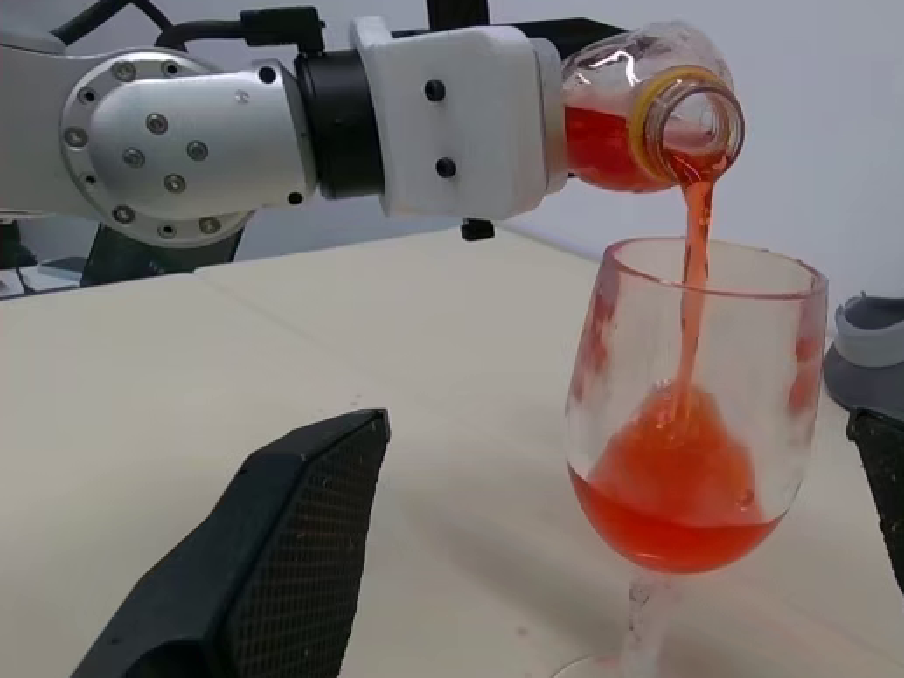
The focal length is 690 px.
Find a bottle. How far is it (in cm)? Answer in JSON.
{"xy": [654, 121], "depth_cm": 18.8}
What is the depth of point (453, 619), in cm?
30.2
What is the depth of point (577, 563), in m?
0.340
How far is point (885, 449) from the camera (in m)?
0.093
